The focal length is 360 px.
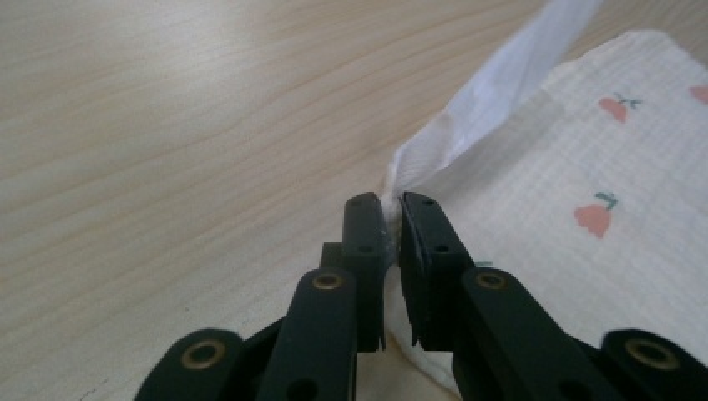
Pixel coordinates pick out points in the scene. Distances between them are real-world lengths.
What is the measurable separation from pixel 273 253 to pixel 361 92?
8.8 cm

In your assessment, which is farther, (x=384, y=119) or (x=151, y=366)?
(x=384, y=119)

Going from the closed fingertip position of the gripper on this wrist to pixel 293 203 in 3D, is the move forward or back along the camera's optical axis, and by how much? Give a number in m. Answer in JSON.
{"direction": "forward", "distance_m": 0.019}

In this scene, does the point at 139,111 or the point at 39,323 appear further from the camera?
the point at 139,111

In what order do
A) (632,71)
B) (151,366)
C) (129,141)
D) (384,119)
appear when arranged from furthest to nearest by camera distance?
(632,71)
(384,119)
(129,141)
(151,366)

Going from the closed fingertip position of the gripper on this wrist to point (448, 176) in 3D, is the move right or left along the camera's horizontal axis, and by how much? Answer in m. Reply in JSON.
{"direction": "right", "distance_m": 0.029}

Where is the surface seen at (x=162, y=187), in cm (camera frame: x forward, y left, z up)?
(12.7, 6.7, 0.5)

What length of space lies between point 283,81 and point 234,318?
105 millimetres

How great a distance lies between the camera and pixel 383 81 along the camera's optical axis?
0.574 feet

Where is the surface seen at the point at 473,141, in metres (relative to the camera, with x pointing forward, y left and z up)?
(0.164, -0.054, 0.027)

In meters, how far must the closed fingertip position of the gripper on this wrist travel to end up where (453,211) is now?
0.042

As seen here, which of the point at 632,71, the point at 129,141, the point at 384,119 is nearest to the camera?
the point at 129,141

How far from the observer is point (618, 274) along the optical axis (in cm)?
14.2

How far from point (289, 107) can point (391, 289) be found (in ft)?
0.307

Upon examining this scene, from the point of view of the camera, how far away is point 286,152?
0.471ft

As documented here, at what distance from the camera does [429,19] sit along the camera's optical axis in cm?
20.9

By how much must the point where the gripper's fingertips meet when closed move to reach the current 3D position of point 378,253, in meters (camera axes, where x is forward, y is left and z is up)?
(-0.035, 0.004, -0.004)

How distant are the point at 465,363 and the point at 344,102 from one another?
0.123 metres

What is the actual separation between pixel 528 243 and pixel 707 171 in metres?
0.122

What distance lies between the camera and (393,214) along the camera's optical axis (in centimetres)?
10.8

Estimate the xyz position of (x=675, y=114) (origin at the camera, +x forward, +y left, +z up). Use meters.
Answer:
(0.203, -0.181, 0.049)

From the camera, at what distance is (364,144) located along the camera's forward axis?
0.501 ft

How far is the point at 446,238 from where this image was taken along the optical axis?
82 millimetres

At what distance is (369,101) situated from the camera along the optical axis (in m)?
0.166

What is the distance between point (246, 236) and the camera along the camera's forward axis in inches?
4.85

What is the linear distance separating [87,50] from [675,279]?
0.263m

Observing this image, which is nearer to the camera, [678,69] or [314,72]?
[314,72]
